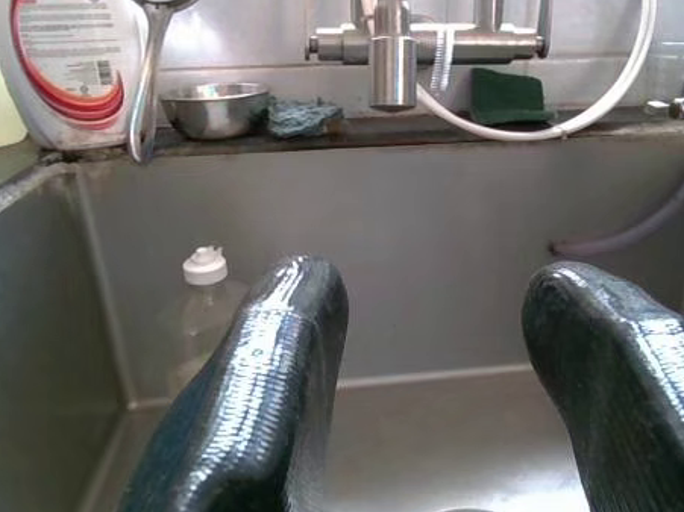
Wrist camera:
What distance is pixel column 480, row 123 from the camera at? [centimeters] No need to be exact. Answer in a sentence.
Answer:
Pixel column 480, row 123 appears at a camera distance of 46 cm.
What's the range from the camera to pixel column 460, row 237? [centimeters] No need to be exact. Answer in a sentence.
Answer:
Relative to the camera, pixel column 460, row 237 sits at a depth of 50 cm.
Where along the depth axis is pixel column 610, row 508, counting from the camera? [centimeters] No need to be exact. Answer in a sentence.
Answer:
The z-distance from the camera to pixel column 610, row 508 is 7 cm.
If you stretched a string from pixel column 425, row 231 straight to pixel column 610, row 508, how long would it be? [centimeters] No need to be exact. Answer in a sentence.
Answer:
The segment joining pixel column 425, row 231 and pixel column 610, row 508 has a length of 43 cm.
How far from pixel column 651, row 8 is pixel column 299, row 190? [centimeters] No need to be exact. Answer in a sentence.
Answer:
The Euclidean distance from pixel column 299, row 190 to pixel column 651, row 8 measures 32 cm.
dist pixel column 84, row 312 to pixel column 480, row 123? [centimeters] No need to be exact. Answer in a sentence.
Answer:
The distance of pixel column 84, row 312 from pixel column 480, row 123 is about 33 cm.
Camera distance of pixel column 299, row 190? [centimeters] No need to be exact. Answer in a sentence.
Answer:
The distance from the camera to pixel column 299, row 190 is 48 cm.
